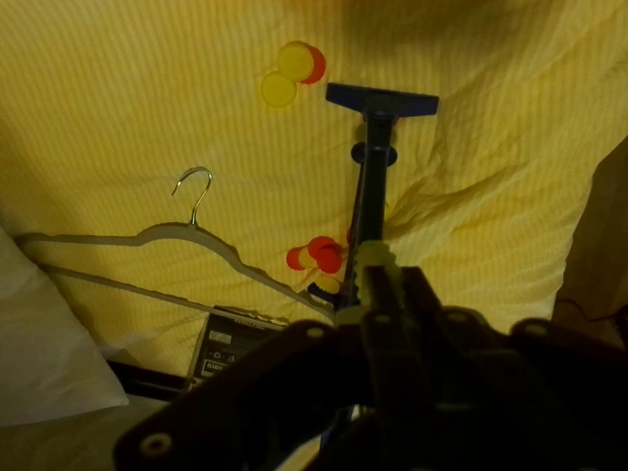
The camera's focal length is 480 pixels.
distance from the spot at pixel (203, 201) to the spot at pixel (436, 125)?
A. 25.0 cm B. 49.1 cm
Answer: A
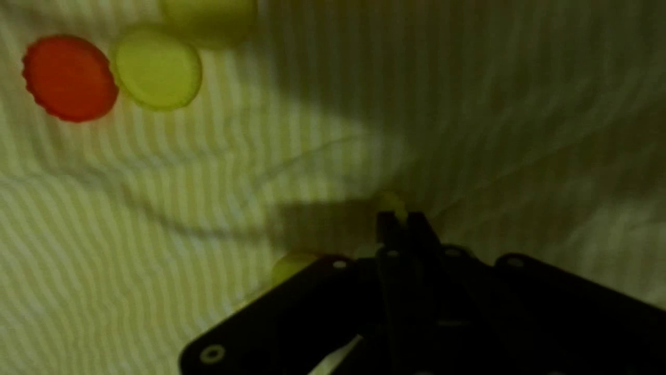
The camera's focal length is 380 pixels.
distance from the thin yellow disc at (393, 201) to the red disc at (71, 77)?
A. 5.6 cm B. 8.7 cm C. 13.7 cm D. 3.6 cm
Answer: C
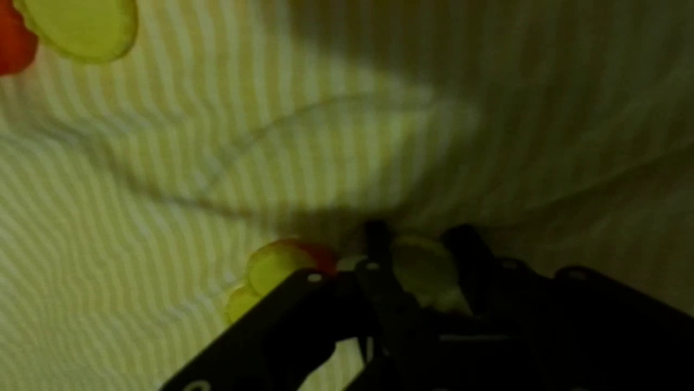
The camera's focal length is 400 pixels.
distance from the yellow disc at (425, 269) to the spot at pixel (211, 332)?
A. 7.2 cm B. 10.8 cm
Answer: B
